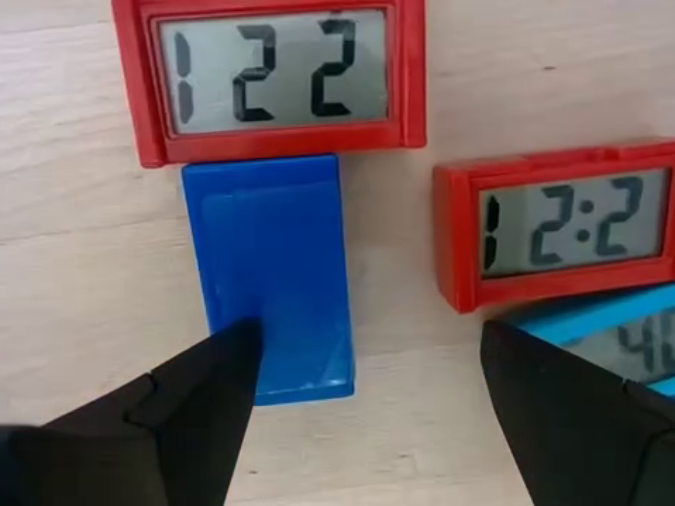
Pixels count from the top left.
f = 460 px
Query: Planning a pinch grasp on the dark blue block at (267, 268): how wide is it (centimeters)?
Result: roughly 3.2 centimeters
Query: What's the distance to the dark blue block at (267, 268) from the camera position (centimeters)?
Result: 10.1 centimeters or so.
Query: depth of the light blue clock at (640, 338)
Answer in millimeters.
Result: About 113 millimeters from the camera.
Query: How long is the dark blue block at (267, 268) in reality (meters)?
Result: 0.058 meters, roughly.
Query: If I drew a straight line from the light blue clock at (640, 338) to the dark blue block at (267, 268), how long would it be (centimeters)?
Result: approx 9.4 centimeters
